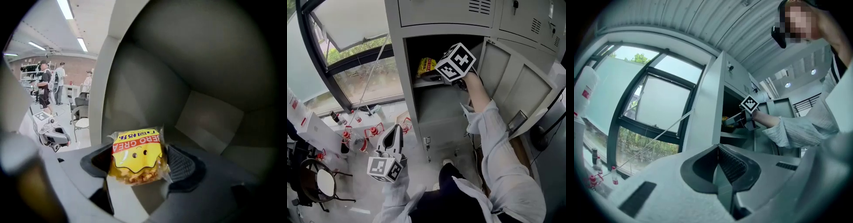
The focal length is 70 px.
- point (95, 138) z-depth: 13 cm.
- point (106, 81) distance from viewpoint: 9 cm.
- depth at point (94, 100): 10 cm.
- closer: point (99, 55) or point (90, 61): Point (99, 55).
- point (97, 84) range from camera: 9 cm.
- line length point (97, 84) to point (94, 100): 3 cm.
